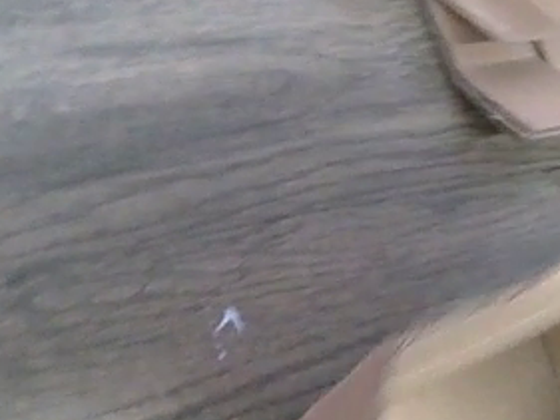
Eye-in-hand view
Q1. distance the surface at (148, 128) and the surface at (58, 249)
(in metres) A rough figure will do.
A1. They're about 0.07 metres apart.

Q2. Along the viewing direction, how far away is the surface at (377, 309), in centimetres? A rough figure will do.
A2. Its depth is about 36 centimetres.

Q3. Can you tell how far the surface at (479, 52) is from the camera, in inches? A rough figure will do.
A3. It's about 17 inches away.

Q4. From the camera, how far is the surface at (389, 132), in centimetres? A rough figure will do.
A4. Close to 41 centimetres.

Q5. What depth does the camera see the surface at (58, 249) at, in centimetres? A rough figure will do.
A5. Estimated at 33 centimetres.

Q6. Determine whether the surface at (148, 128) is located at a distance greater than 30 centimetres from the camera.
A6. yes

